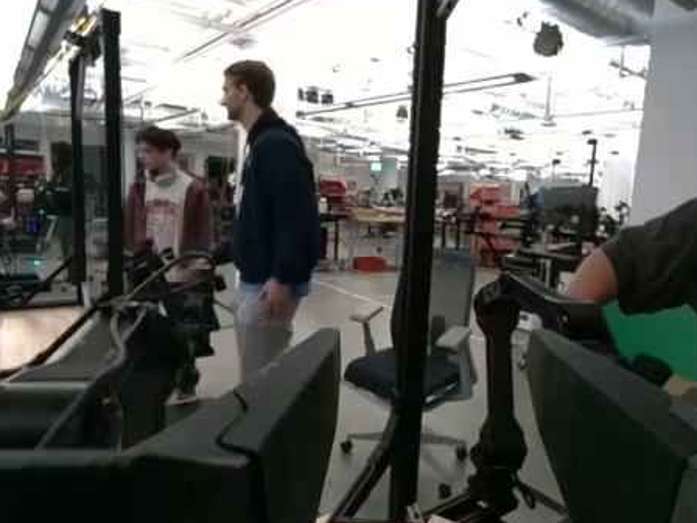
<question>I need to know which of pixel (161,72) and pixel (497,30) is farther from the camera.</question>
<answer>pixel (161,72)</answer>
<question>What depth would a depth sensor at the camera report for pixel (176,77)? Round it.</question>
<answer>roughly 5.3 m</answer>
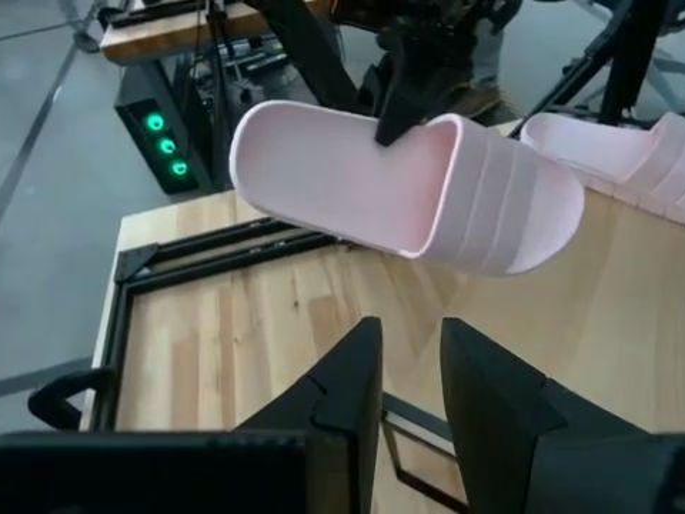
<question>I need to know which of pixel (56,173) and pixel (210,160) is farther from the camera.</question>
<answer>pixel (56,173)</answer>
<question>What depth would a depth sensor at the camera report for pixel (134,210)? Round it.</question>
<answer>roughly 2.3 m</answer>
